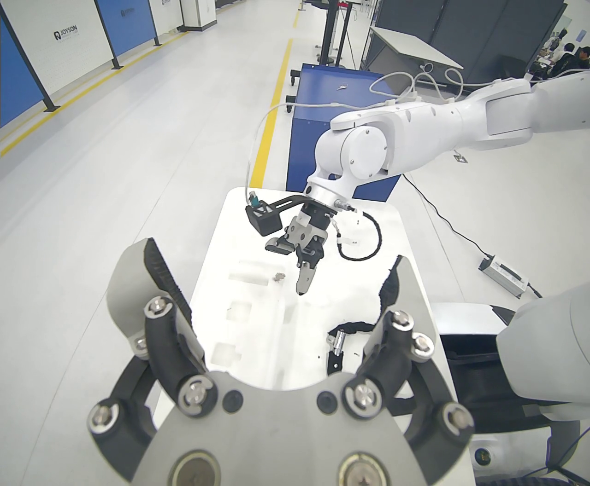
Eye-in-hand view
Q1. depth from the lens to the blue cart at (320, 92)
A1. 835 millimetres.

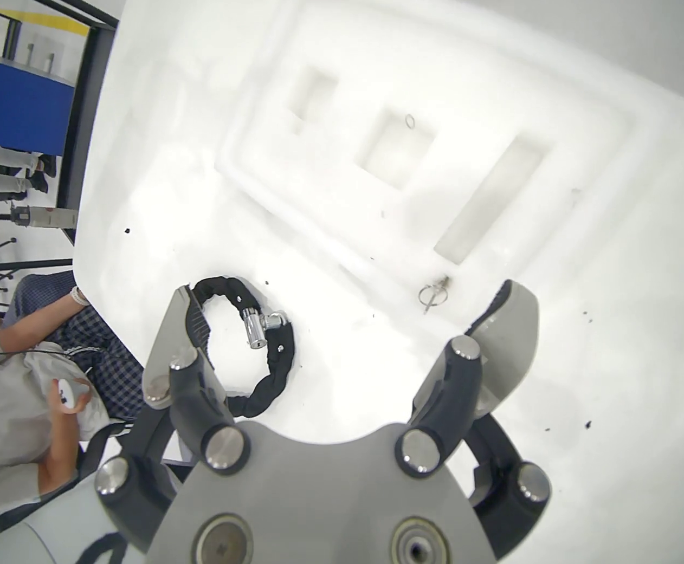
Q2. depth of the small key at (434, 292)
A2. 200 millimetres.

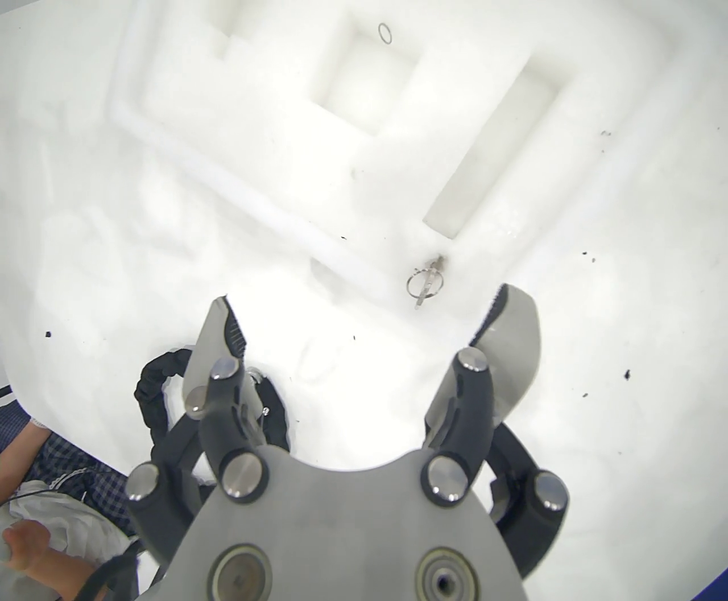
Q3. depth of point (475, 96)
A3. 136 millimetres.

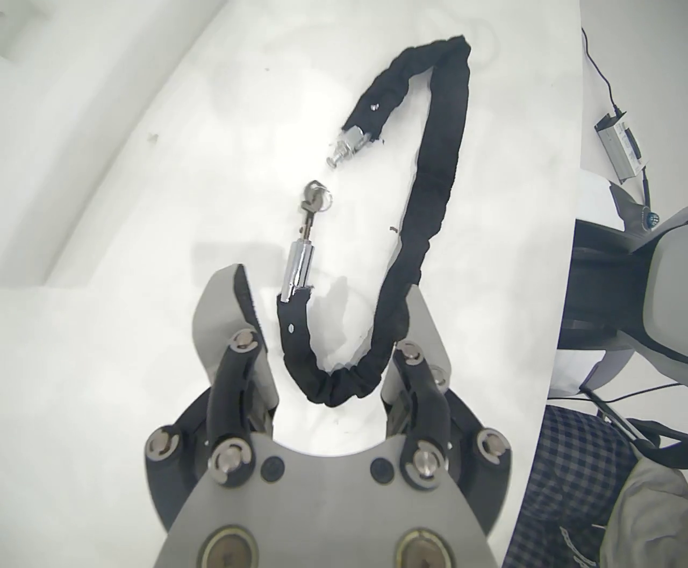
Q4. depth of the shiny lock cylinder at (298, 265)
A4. 198 millimetres.

